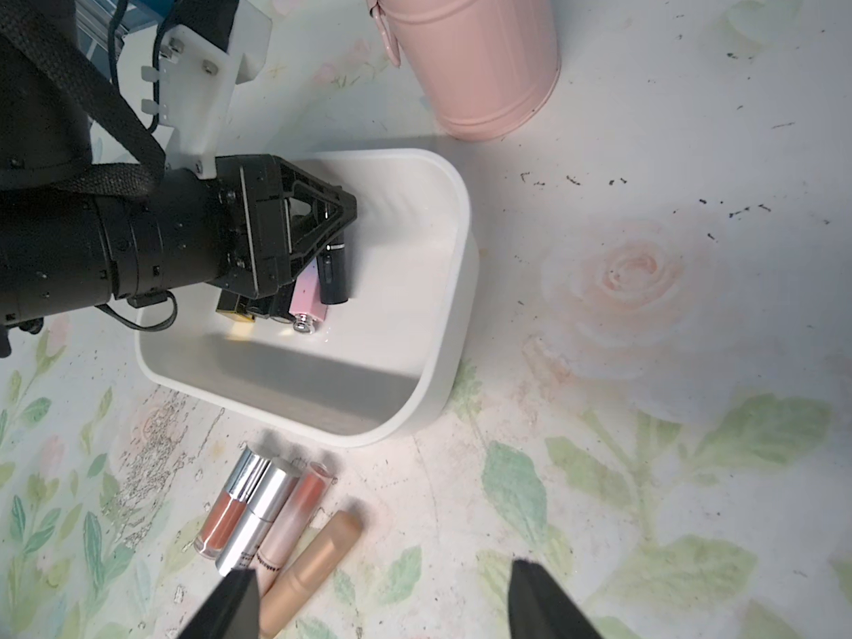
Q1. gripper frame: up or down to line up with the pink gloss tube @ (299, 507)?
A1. down

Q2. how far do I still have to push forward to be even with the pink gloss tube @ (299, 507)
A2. about 15.2 cm

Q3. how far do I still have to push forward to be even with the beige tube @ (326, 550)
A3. about 12.8 cm

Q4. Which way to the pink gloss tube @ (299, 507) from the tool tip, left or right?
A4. left

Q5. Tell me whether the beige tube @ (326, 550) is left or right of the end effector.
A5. left

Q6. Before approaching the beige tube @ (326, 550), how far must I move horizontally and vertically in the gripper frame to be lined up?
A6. 2.9 cm left, 15.0 cm down

